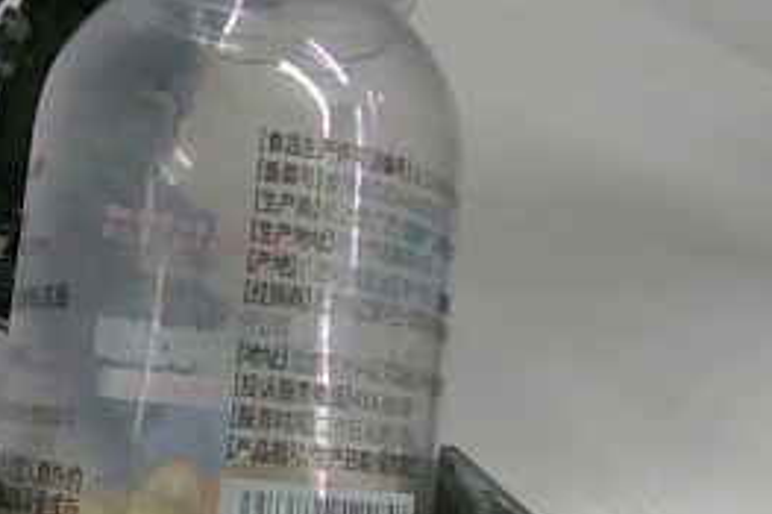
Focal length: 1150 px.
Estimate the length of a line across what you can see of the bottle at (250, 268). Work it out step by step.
True size: about 4.8 cm
Edge pixels: (21, 245), (445, 288)
Size in pixels = sqrt((445 - 21)^2 + (288 - 245)^2) = 426 px
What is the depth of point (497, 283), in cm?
49.0
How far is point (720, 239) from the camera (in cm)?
49.5
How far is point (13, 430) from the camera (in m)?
0.125
